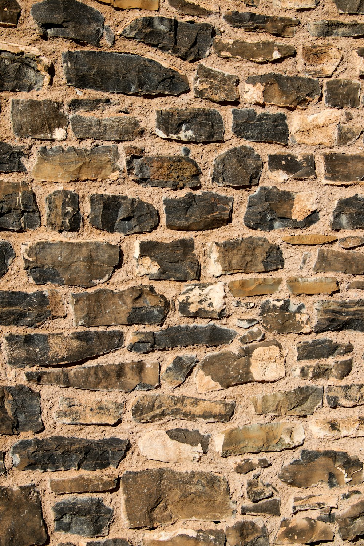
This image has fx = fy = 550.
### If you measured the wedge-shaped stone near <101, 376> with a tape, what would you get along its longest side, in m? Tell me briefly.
Maybe 0.37 m.

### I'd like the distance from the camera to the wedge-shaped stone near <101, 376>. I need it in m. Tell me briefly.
About 1.57 m.

